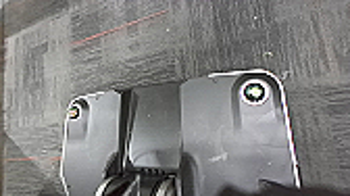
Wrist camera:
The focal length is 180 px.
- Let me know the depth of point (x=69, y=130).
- 59.6 cm
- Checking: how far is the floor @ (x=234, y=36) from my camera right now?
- 69.2 cm
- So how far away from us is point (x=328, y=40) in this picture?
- 57.7 cm
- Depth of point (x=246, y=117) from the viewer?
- 40.4 cm
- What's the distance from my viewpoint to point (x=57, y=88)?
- 105.9 cm
